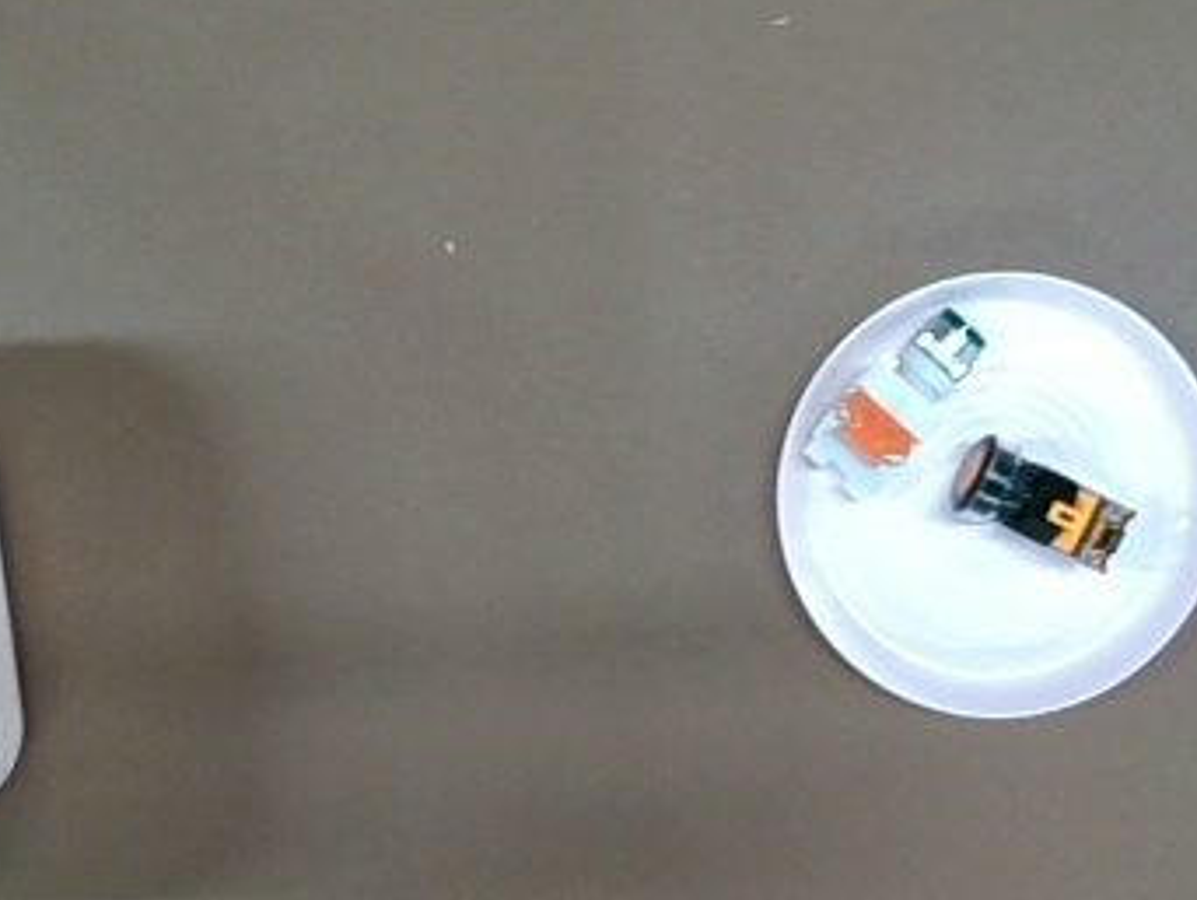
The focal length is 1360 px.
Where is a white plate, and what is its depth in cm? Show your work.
Position in the image: (953, 614)
Edge pixels: (1001, 274), (1001, 716)
Size in the image = 716 − 274 = 442 px
Real size ≈ 18.4 cm
Depth = focal length × real size / size in the image = 1360 × 18.4 / 442 = 56.6 cm
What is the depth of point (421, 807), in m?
0.618
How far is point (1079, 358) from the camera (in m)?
0.562
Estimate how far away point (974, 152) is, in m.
0.559
